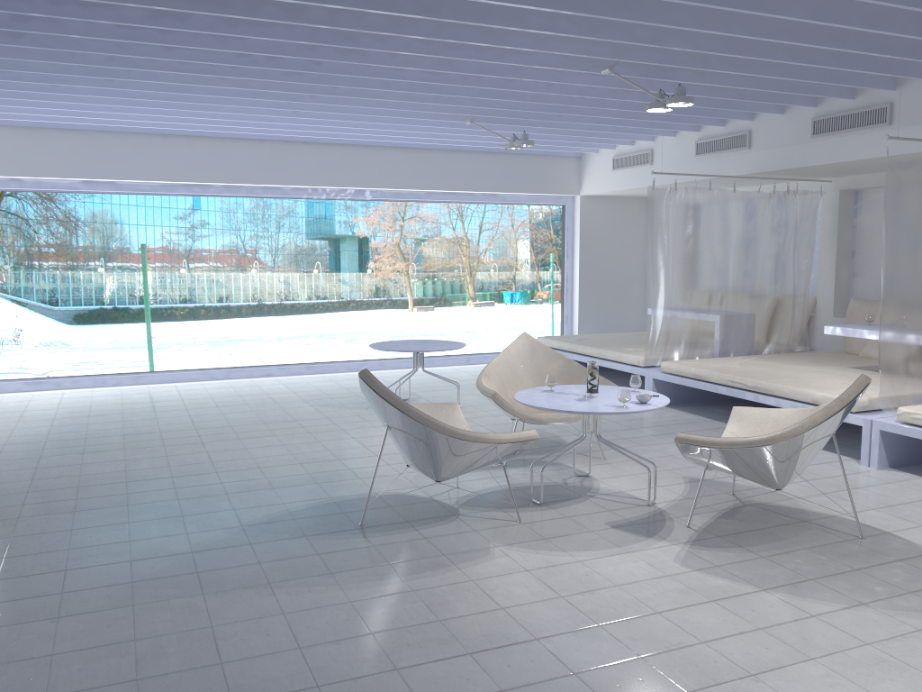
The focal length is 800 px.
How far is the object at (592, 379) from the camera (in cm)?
430.6
